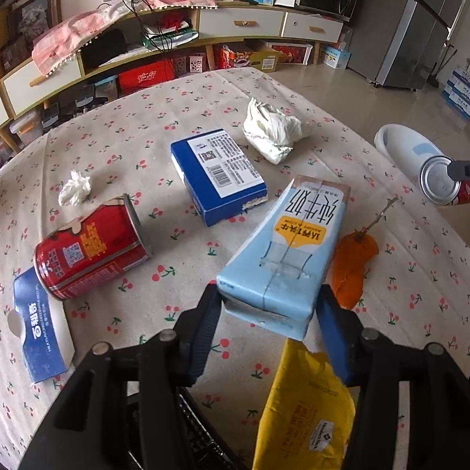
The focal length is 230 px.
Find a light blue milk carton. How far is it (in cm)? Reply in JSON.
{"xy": [269, 285], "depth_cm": 10.3}
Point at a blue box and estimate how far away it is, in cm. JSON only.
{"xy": [223, 184], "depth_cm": 18.2}
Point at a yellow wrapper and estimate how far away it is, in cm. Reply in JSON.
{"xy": [305, 425], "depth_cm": 10.2}
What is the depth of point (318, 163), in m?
0.245
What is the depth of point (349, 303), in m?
0.151
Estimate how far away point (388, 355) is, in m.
0.062
